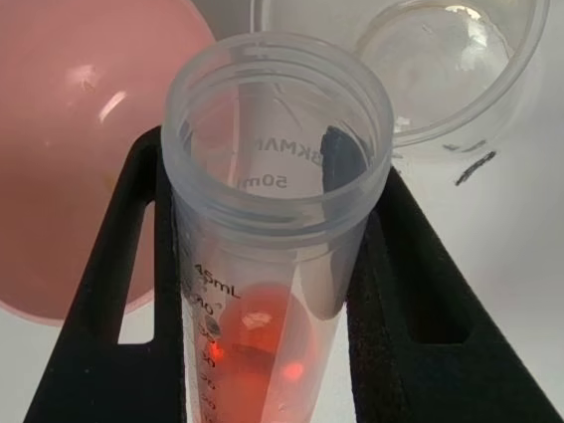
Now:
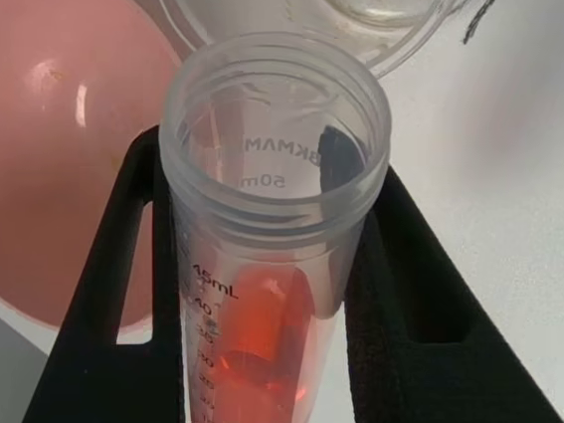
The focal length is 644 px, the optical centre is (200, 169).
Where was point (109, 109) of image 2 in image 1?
[126, 133]
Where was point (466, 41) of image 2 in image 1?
[458, 183]
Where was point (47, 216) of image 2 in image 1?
[29, 203]
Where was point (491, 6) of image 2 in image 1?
[488, 161]
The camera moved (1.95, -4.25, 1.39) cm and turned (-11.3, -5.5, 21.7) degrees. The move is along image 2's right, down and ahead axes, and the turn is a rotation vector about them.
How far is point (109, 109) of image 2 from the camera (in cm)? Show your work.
In image 1: (126, 133)
Lens distortion: small
Corrected for the turn = (126, 133) rotated by (11.3, 5.5, -21.7) degrees = (153, 26)
Disparity in y = 26 - 109 = -83 px
Pixels from centre = 26 - 169 = -143 px
Depth = (focal length * move down - pixels from centre * move ahead) / disparity = (644 * (-4.25) - (-143) * 1.39) / (-83) = (-2737 - (-198.77)) / (-83) = -2538.23 / (-83) = 30.6 cm
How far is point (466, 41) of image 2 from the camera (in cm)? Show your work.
In image 1: (458, 183)
Lens distortion: small
Corrected for the turn = (458, 183) rotated by (11.3, 5.5, -21.7) degrees = (502, -62)
Disparity in y = -62 - 41 = -103 px
Pixels from centre = -62 - 169 = -231 px
Depth = (focal length * move down - pixels from centre * move ahead) / disparity = (644 * (-4.25) - (-231) * 1.39) / (-103) = (-2737 - (-321.09)) / (-103) = -2415.91 / (-103) = 23.5 cm
